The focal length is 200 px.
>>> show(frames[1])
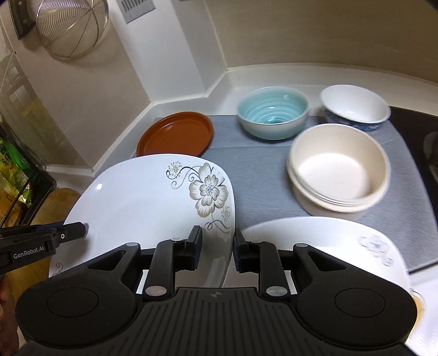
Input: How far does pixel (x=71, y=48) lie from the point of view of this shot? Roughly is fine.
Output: 22 centimetres
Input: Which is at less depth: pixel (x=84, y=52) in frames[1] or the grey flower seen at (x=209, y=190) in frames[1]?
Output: The grey flower seen at (x=209, y=190) in frames[1]
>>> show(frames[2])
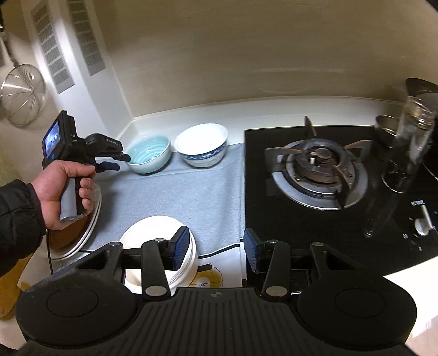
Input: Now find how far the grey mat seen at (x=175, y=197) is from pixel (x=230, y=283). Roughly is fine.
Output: 21 centimetres
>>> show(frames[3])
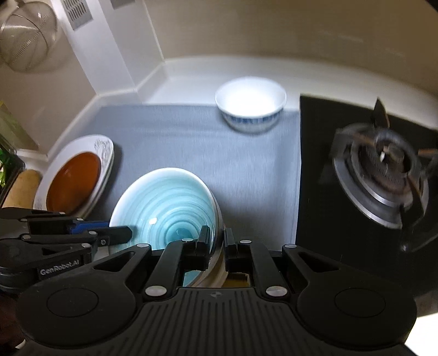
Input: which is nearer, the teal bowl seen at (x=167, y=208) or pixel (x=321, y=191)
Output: The teal bowl seen at (x=167, y=208)
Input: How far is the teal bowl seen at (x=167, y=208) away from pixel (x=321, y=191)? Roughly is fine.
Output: 20 centimetres
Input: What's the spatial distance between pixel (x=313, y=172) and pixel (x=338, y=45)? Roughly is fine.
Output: 33 centimetres
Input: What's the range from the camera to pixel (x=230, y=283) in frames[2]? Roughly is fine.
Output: 25 centimetres
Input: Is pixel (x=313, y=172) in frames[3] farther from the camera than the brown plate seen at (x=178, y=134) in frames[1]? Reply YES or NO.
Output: NO
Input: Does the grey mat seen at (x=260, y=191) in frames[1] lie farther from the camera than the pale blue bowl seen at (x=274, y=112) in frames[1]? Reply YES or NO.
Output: NO
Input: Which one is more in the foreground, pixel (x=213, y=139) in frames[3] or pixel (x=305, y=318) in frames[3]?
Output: Pixel (x=305, y=318) in frames[3]
